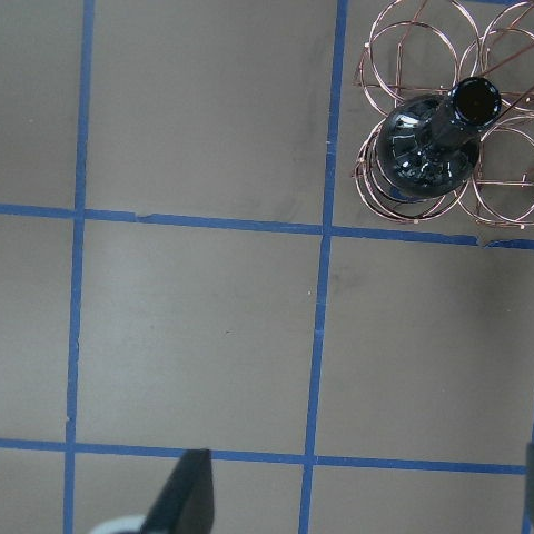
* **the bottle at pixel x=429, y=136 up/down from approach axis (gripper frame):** 4.9 inches up
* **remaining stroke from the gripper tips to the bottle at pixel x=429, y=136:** 7.0 inches
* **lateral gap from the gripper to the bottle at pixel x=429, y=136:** 2.1 inches to the right
